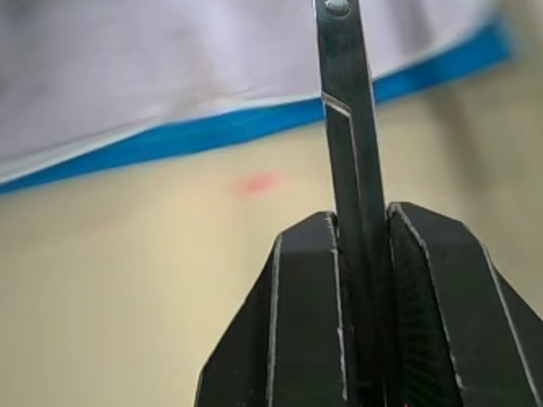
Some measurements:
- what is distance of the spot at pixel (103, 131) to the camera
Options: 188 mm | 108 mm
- 188 mm
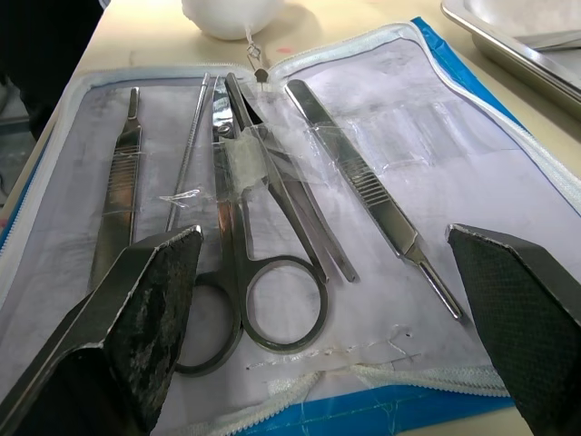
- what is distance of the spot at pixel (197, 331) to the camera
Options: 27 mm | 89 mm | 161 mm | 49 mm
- 89 mm
